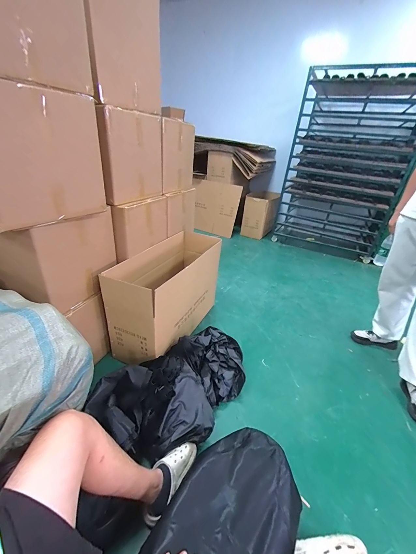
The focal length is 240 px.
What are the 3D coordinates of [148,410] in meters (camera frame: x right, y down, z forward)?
(-0.228, 0.510, 0.922)

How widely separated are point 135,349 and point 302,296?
55.67 inches

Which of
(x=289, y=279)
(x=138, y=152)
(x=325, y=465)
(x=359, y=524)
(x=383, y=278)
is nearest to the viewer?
(x=359, y=524)

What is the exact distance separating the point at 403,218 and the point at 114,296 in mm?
1533

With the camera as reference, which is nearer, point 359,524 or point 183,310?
point 359,524

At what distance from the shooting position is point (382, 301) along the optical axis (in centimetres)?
148.6

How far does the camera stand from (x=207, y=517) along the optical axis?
0.619m

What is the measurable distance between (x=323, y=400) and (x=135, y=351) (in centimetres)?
96.6

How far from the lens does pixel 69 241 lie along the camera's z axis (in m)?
1.073

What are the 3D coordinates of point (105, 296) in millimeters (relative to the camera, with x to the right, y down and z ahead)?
(-481, 91, 1138)

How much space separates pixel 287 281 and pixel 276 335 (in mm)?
736

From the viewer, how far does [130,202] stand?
1.221 meters

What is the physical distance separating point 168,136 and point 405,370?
1.759m

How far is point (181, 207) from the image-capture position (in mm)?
1582

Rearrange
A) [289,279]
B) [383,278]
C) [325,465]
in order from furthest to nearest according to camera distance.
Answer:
[289,279]
[383,278]
[325,465]

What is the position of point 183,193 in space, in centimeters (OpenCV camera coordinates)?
(-15.7, -54.4, 157.0)

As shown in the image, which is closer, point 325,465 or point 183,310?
point 325,465

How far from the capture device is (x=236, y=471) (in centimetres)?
68.6

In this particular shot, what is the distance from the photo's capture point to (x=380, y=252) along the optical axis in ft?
4.781

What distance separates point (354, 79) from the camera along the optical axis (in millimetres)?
2055

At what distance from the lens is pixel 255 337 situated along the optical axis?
160.1cm

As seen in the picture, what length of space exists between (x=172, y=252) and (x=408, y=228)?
4.363 ft

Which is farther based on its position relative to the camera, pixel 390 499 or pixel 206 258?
pixel 206 258
